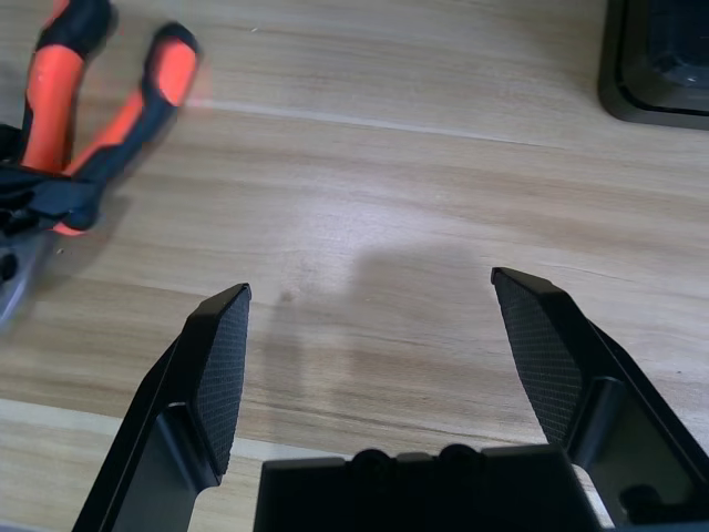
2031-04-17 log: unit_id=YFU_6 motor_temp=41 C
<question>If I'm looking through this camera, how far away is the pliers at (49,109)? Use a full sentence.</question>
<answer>By my estimate, the pliers at (49,109) are 18.1 centimetres from the camera.</answer>
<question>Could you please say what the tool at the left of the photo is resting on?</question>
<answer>The tool is resting on a light wood-look surface.</answer>
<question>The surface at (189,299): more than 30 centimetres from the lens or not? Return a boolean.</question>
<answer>False</answer>
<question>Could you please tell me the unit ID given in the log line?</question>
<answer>YFU_6</answer>
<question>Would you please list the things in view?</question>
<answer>Orange-and-black-handled tool, black gripper fingers, dark rounded-corner object, wood-look surface</answer>
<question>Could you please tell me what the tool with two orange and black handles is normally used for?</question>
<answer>Gripping or cutting things</answer>
